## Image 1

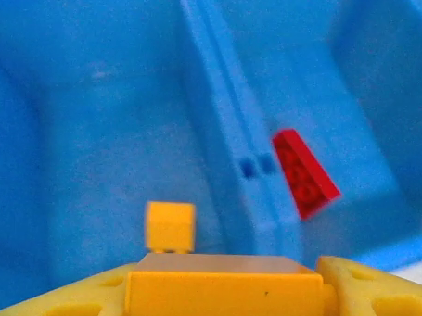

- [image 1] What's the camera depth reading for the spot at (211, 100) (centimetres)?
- around 21.0 cm
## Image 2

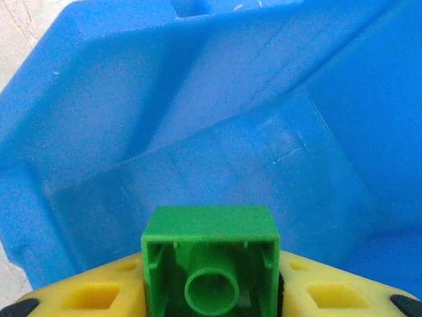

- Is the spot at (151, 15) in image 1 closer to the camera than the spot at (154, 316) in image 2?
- nope
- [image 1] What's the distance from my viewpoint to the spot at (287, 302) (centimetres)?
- around 6.8 cm
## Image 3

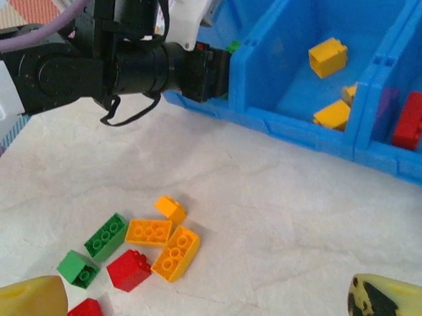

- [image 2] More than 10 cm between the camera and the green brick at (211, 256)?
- nope
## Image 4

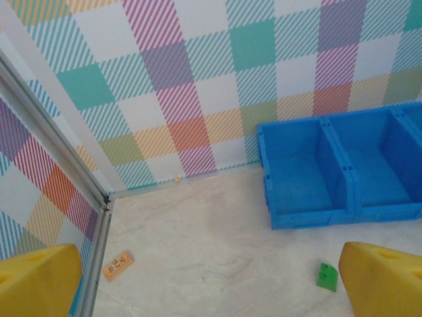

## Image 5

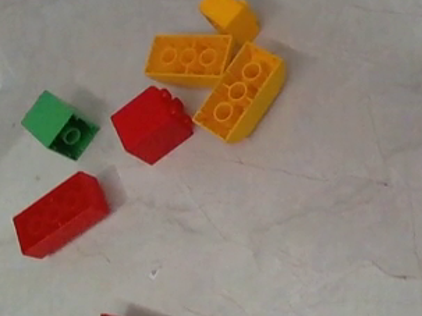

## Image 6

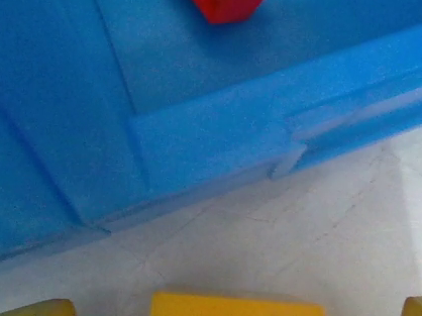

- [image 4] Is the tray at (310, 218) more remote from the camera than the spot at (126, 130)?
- nope
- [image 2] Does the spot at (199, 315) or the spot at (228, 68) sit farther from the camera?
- the spot at (228, 68)
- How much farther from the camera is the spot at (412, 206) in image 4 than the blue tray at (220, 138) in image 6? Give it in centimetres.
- 39.3 cm
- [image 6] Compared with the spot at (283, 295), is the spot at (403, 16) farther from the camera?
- yep
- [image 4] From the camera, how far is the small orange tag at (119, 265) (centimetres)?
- around 54.6 cm
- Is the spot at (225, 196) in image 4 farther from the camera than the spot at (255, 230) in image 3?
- yep
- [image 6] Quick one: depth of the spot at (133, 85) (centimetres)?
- around 12.8 cm
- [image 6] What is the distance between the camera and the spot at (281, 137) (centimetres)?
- around 7.0 cm
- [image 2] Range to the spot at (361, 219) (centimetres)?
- around 22.8 cm
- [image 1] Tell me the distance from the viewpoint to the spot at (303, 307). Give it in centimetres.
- around 6.9 cm
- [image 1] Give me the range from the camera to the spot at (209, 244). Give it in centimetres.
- around 27.2 cm
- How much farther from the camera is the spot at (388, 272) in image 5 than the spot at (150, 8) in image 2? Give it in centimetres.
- 21.9 cm
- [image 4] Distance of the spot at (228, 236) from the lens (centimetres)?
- around 55.6 cm
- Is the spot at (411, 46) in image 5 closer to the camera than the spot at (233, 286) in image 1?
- nope
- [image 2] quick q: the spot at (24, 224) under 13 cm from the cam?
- yep
